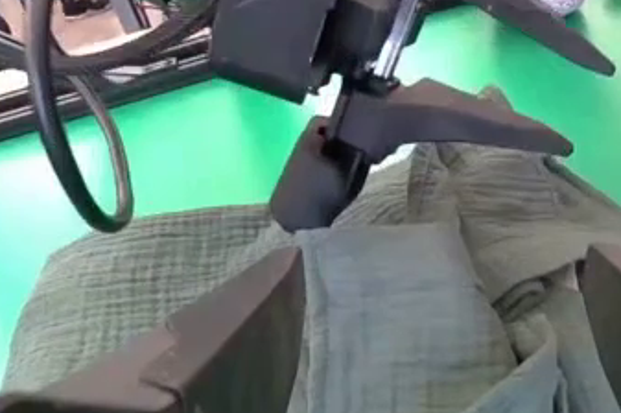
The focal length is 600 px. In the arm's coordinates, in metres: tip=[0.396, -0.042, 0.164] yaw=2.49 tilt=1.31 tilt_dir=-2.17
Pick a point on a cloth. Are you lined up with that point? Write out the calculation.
Cloth: at (408, 310)
Spot straight below the gripper: below the picture
Gap right in the picture ≈ -0.023 m
Gap up in the picture ≈ 0.094 m
Picture right, in the arm's axes = (cos(yaw), sin(yaw)) = (cos(2.49), sin(2.49)) = (-0.795, 0.606)
Picture up, in the arm's axes = (-sin(yaw), cos(yaw)) = (-0.606, -0.795)
Move = gap right × picture right + gap up × picture up = -0.023 × (-0.795, 0.606) + 0.094 × (-0.606, -0.795) = (-0.039, -0.089) m
Target = tip + move = (0.396, -0.042) + (-0.039, -0.089) = (0.357, -0.131) m
Length of the move = √((-0.039)² + (-0.089)²) = 0.097 m
Lined up (within 0.02 m)? 0.097 ≥ 0.02, so no
